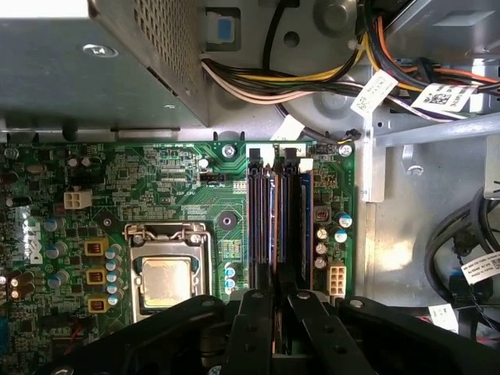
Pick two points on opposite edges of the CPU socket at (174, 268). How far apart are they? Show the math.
Physical size: about 5.0 cm
Opposite edges: (130, 273), (211, 265)
Apparent size = sqrt((211 - 130)^2 + (273 - 265)^2) = 81 px
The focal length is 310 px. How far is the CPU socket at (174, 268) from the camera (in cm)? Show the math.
Depth = focal length * physical size / apparent size = 310 * 5.0 / 81 = 19.1 cm
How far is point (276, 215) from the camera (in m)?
0.161
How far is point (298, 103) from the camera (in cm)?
19.7
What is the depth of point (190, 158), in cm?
19.1
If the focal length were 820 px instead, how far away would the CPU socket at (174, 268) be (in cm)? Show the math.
Depth = focal length * physical size / apparent size = 820 * 5.0 / 81 = 50.6 cm
